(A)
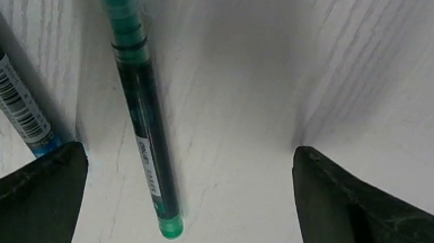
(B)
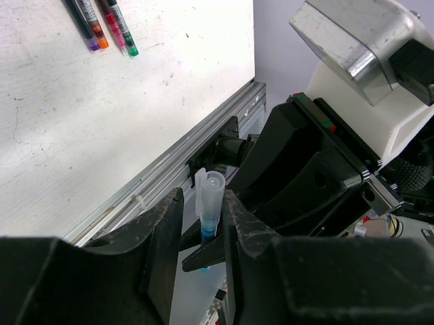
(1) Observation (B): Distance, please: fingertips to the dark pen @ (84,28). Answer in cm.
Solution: roughly 23.1 cm
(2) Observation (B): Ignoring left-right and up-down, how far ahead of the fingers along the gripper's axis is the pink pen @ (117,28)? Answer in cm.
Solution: roughly 22.5 cm
